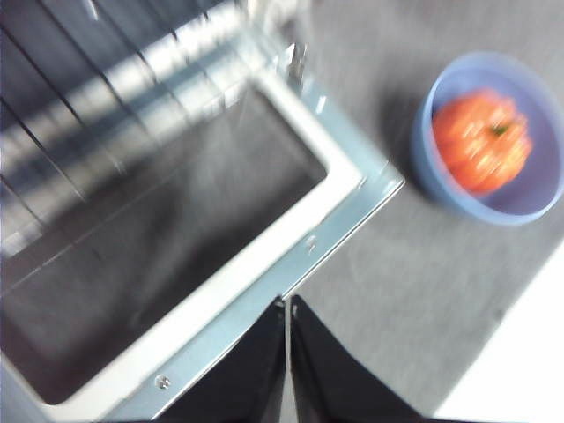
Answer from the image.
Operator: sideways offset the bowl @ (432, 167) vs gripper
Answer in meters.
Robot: Right 0.110 m
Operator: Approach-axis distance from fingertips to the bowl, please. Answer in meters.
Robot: 0.186 m
